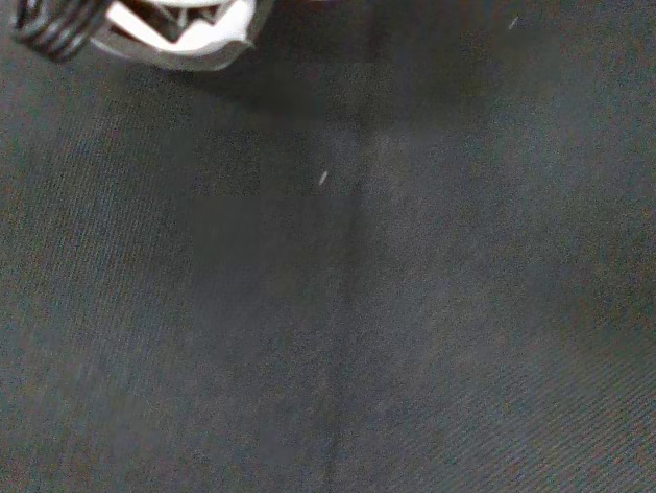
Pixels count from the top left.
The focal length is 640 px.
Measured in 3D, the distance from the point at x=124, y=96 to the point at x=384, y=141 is 5.1 cm.
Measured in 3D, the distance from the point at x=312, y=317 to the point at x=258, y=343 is 1.0 cm.
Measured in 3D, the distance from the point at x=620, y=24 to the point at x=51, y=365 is 14.1 cm.
